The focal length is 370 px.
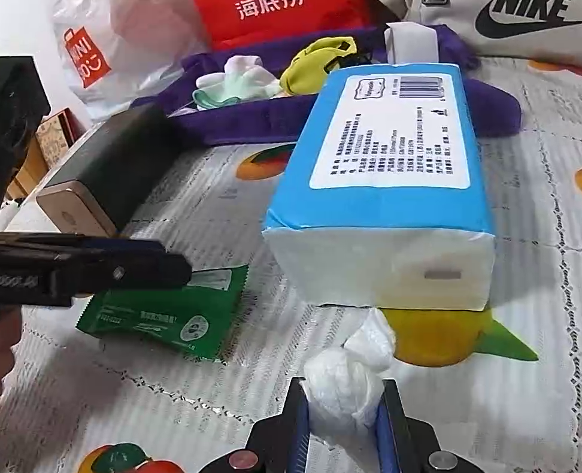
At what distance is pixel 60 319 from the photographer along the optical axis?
0.775 ft

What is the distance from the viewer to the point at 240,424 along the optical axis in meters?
0.144

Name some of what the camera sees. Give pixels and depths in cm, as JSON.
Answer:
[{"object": "crumpled white tissue wad", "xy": [345, 391], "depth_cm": 9.7}, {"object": "packet", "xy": [161, 317], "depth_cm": 19.6}, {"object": "grey Nike bag", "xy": [515, 2], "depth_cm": 29.0}, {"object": "blue tissue pack", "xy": [384, 169], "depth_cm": 14.3}, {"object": "white plastic bag", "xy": [108, 20], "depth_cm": 40.2}]

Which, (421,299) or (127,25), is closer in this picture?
(421,299)

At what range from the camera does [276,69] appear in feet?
1.445

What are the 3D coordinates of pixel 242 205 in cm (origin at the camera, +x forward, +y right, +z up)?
(25.4, -3.3, 2.2)

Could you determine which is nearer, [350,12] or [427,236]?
[427,236]

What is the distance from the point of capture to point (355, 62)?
0.278m

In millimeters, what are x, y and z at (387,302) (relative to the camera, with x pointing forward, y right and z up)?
(158, 43, -29)

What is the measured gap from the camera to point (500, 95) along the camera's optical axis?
0.231 meters

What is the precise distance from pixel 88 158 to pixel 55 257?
0.584ft

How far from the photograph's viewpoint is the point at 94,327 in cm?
20.9

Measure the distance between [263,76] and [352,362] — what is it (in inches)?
14.00

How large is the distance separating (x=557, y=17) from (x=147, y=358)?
49.0cm

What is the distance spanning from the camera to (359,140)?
0.162 meters

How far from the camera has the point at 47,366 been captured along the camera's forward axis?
0.686 ft

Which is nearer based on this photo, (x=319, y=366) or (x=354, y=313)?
(x=319, y=366)

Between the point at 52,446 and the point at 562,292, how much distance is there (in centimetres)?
29.6
